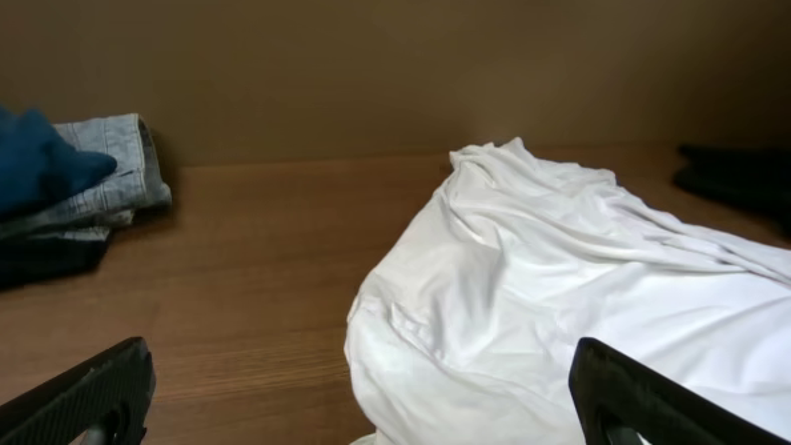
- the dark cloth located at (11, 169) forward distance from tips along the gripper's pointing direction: 27.1 cm
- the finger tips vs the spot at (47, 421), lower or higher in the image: higher
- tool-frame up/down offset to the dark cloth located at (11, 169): 6.1 cm down
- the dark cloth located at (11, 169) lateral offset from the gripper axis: 30.4 cm to the left
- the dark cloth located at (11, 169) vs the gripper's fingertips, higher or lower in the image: higher
